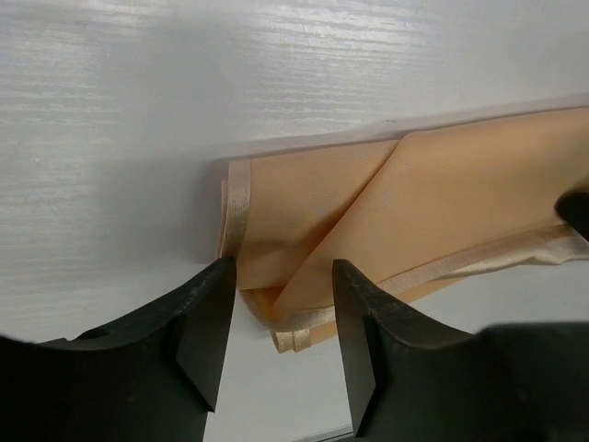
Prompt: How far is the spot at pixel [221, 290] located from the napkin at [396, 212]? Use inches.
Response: 3.5 in

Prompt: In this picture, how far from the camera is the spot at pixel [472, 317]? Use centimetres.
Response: 8.4 cm

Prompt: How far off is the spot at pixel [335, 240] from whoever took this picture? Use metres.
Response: 0.164 m

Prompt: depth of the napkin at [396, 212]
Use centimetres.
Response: 16.9 cm

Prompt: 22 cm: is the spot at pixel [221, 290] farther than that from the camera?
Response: nope

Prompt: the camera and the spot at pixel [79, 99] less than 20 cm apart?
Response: yep

